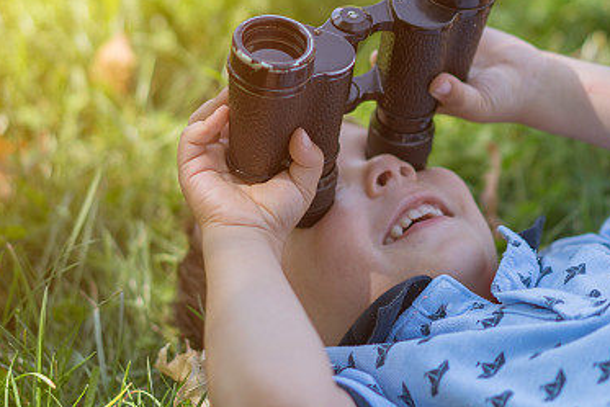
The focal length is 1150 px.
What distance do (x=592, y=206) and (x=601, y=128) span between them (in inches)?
17.3

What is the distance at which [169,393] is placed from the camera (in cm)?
214

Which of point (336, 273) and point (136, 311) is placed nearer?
point (336, 273)

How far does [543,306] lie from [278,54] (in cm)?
59

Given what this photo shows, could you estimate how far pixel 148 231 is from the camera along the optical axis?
2543 mm

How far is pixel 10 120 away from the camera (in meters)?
2.82

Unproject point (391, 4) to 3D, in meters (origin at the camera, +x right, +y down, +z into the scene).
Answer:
(0.14, -0.33, 1.86)

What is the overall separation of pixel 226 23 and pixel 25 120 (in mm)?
595

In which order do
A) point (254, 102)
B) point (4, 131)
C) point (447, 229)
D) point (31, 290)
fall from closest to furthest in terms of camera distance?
point (254, 102), point (447, 229), point (31, 290), point (4, 131)

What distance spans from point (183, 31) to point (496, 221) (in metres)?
1.04

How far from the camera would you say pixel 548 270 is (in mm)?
2020

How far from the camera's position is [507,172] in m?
2.67

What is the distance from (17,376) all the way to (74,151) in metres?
0.82

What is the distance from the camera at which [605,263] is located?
6.55 feet

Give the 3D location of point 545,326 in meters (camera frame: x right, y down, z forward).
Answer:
(0.37, 0.19, 1.78)

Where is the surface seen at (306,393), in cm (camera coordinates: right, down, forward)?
(0, 26, 165)

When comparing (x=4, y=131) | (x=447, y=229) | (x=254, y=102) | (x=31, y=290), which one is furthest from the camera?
(x=4, y=131)

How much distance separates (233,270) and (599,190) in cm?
119

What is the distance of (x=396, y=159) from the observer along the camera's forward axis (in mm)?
2046

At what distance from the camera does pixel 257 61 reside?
162cm

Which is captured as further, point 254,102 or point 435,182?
point 435,182

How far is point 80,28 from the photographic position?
3013 mm

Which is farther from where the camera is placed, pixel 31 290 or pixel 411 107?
pixel 31 290
